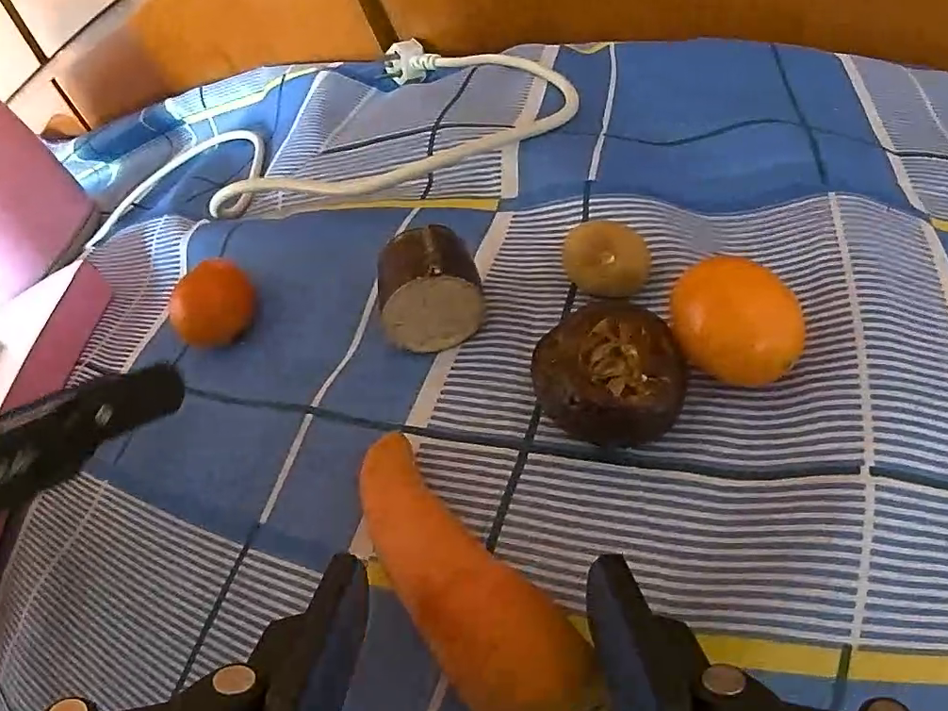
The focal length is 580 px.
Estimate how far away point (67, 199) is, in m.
0.36
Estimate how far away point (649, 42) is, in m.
0.27
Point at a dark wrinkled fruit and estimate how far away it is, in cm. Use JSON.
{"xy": [609, 370], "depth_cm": 14.3}
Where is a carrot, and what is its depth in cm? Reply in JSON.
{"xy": [498, 637], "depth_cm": 10.6}
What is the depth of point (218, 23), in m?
0.34
